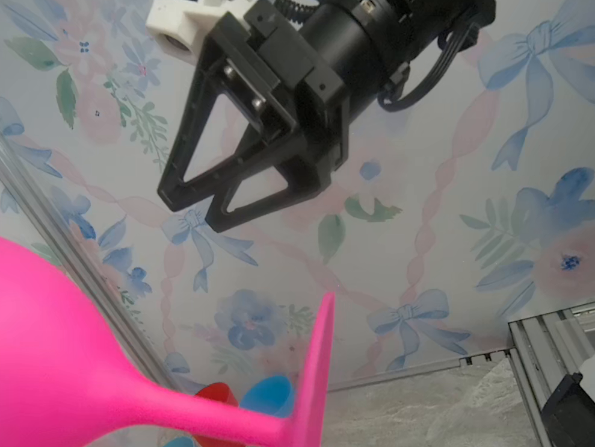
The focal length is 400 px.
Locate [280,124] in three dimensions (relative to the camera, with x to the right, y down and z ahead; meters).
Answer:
(-0.009, -0.043, 0.202)

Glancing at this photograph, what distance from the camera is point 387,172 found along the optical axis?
24.59 inches

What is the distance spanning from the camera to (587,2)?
512 millimetres

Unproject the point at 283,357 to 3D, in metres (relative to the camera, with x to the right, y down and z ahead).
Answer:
(-0.032, 0.264, 0.818)

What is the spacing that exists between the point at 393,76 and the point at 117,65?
21.55 inches

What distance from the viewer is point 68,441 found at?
0.330ft

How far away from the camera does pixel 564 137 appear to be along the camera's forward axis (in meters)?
0.568

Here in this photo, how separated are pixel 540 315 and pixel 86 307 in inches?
28.79

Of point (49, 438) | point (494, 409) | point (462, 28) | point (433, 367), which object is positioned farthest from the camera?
point (433, 367)

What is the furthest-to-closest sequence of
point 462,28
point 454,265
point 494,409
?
point 454,265 → point 494,409 → point 462,28

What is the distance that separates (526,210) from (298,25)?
48.6cm

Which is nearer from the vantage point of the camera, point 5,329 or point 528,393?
point 5,329

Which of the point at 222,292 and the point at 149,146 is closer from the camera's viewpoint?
the point at 149,146

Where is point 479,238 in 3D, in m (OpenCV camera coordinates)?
(0.279, 0.025, 0.639)

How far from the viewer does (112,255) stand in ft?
2.625

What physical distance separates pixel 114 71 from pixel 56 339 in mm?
639

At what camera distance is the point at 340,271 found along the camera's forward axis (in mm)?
708

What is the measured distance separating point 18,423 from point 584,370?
445mm

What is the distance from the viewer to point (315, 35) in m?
0.233

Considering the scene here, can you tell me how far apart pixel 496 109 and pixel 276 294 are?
0.445 metres

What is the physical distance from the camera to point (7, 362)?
96mm

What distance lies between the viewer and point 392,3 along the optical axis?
23.2 cm

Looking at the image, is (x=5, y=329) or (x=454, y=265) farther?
(x=454, y=265)
